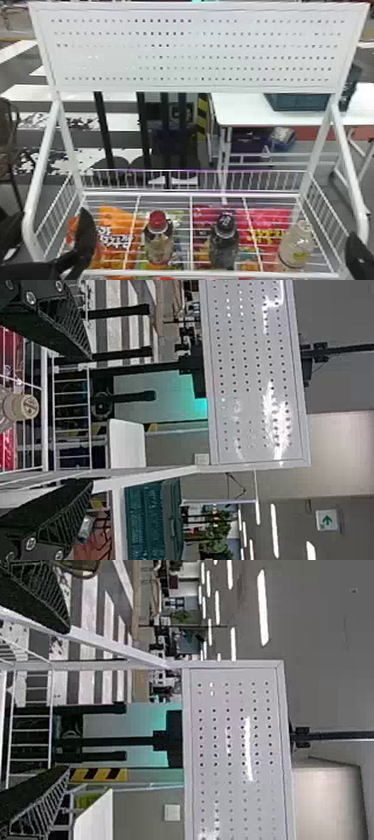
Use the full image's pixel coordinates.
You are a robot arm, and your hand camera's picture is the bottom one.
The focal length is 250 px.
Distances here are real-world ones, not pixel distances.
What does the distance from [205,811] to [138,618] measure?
22.320 ft

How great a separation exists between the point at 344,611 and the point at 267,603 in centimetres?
184.4

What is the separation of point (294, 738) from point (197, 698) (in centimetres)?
108.0

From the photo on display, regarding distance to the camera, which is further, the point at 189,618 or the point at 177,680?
the point at 177,680

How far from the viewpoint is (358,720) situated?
2.185 m

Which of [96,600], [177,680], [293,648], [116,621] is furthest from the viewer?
[177,680]

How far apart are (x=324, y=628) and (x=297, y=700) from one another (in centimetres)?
85.9

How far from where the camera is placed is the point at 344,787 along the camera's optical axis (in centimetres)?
208.5

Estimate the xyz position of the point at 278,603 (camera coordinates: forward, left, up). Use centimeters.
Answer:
(370.1, -131.4, 138.9)

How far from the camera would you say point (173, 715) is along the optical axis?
4.947 feet

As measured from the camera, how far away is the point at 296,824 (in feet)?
6.710

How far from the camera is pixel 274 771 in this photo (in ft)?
1.495

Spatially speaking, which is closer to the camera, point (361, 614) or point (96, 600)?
point (361, 614)

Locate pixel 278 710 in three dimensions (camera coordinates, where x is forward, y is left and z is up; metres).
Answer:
(0.469, -0.165, -0.020)

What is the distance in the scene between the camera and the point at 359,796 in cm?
207.6

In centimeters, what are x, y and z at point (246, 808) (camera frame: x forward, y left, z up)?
(44.7, -10.4, -19.1)

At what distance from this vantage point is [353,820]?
80.67 inches

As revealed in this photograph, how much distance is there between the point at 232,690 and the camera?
0.465 metres

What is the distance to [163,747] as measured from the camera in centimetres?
136.9

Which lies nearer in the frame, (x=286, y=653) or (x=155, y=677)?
(x=286, y=653)

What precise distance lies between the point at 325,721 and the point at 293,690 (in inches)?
26.72

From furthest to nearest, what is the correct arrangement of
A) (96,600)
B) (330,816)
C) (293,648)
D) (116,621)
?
(116,621) → (96,600) → (293,648) → (330,816)

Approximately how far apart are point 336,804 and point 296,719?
3.844ft
